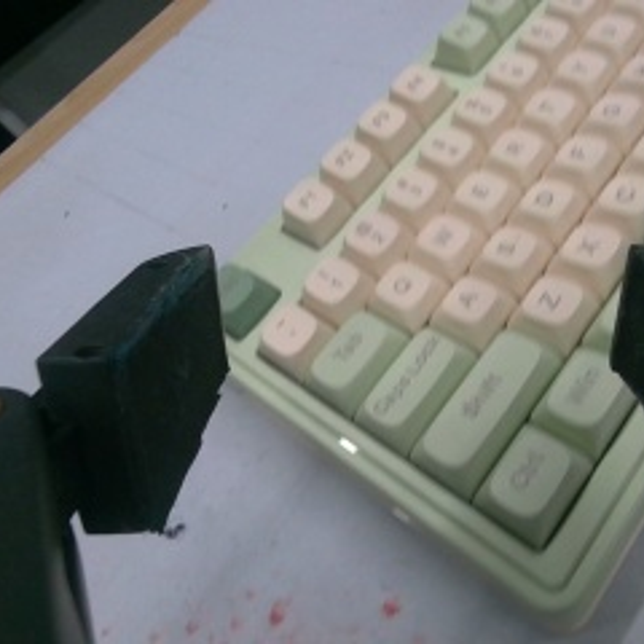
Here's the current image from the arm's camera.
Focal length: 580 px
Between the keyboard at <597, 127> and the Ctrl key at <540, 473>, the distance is 11cm.
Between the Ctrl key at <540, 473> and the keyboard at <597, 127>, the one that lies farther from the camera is the keyboard.
